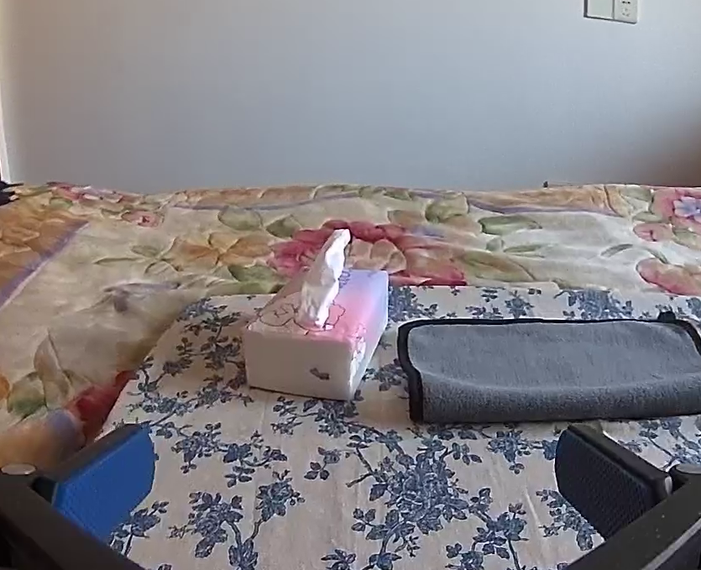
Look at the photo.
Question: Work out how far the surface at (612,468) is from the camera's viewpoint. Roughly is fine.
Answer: 0.11 m

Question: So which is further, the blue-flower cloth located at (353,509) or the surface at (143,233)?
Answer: the surface at (143,233)

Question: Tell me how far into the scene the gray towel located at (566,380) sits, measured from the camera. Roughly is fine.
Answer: 0.50 m

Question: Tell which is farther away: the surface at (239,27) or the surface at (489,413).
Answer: the surface at (239,27)

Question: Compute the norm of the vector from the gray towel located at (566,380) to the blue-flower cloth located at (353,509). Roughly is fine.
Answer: 0.23 m

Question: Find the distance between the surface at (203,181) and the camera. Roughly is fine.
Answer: 1.86 m

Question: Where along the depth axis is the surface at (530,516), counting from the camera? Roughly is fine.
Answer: 0.36 m

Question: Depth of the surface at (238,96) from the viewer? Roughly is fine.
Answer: 1.76 m

